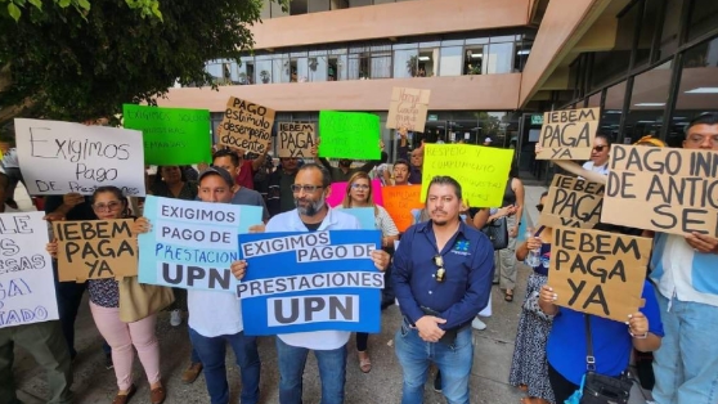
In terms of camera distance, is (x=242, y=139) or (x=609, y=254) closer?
(x=609, y=254)

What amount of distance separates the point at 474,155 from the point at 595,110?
1.05 m

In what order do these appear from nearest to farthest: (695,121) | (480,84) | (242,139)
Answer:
(695,121) < (242,139) < (480,84)

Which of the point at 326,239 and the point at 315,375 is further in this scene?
the point at 315,375

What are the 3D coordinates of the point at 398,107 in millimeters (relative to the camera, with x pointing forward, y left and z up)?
(6325, -704, 1687)

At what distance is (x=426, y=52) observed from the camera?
18.7 metres

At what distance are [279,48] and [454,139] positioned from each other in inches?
482

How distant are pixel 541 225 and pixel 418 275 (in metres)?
1.14

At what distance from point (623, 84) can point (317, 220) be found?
654cm

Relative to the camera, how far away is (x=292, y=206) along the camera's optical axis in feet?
17.0

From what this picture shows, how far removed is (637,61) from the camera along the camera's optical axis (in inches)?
220

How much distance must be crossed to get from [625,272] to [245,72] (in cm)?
2454

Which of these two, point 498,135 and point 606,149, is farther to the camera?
point 498,135

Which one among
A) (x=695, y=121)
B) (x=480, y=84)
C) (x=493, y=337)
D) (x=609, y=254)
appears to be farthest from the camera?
(x=480, y=84)

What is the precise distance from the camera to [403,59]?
19.2 m

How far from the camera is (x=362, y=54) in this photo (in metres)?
20.1

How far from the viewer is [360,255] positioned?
2257 millimetres

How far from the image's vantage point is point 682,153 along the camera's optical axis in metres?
2.02

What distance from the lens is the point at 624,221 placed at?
2172 mm

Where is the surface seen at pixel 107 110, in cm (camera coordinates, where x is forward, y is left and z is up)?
(661, 465, 169)

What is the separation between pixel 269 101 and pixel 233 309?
2108 cm

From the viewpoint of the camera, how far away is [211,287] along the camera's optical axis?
8.26ft

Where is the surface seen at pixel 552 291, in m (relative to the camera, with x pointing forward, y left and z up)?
(2.03, -1.14, -0.53)
